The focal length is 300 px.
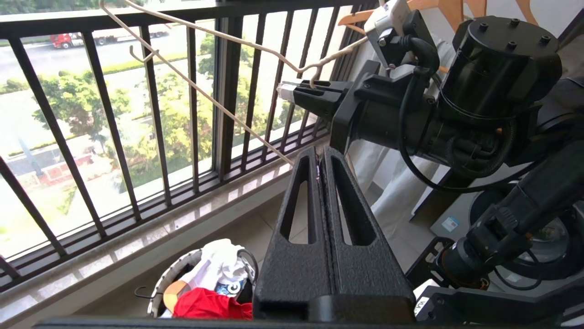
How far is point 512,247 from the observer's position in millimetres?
552

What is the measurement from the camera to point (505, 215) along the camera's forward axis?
53.7 cm

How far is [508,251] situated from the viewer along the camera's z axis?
1.850 ft
